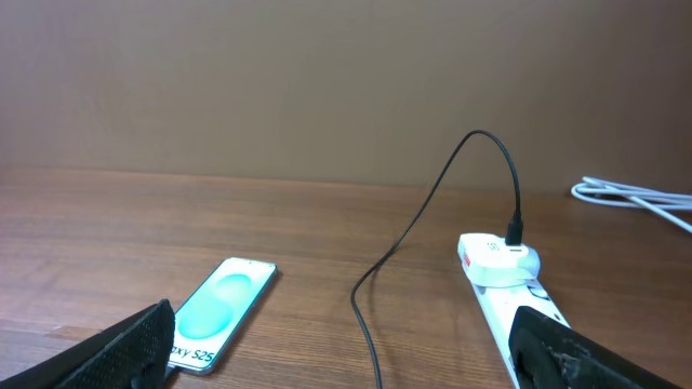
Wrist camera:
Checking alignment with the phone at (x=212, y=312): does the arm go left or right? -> Going by the photo, left.
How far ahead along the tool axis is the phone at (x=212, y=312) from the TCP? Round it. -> 19 centimeters in the pointing direction.
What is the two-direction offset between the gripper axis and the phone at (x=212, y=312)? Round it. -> The gripper should go 13 centimeters to the left and 18 centimeters down.
